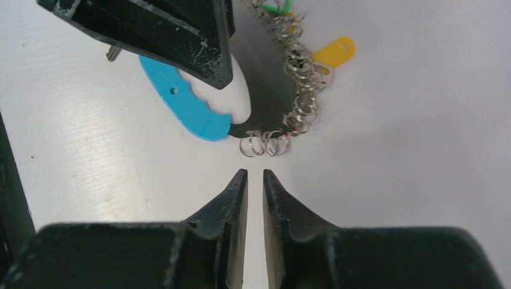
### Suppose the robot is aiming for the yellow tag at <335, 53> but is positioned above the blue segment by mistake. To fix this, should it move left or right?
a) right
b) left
a) right

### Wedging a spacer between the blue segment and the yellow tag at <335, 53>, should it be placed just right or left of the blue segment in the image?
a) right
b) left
a) right

